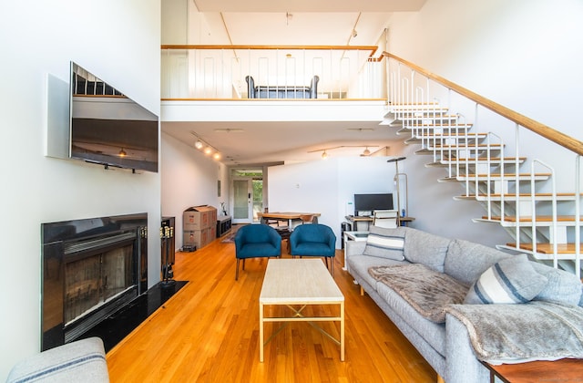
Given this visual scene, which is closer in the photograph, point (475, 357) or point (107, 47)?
point (475, 357)

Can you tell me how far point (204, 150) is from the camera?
19.1 ft

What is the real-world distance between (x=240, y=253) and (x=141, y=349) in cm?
168

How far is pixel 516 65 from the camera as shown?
2.71 metres

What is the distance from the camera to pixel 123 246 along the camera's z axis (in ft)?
8.61

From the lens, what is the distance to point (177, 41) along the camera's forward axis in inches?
184

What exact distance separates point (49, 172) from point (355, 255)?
3211mm

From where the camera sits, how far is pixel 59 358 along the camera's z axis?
4.36ft

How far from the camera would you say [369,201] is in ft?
17.9

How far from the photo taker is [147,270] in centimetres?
301

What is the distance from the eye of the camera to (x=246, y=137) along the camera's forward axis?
510 cm

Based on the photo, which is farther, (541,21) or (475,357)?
(541,21)

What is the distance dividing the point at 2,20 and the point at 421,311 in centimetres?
327

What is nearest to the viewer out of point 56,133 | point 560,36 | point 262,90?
point 56,133

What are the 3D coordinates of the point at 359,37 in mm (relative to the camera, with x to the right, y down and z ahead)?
(1874, -4238, 6555)

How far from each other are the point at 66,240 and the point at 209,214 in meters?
4.36

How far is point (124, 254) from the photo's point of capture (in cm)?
270

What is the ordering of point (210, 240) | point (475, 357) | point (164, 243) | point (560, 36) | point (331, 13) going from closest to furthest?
point (475, 357) → point (560, 36) → point (164, 243) → point (331, 13) → point (210, 240)

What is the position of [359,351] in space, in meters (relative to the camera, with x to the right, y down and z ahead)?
(0.55, 1.30, 1.93)

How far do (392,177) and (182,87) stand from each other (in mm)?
5053

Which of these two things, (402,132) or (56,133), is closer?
(56,133)

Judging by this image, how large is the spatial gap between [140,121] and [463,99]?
441 centimetres

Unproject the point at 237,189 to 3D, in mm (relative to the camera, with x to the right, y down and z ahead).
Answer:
(-2374, -100, 10398)
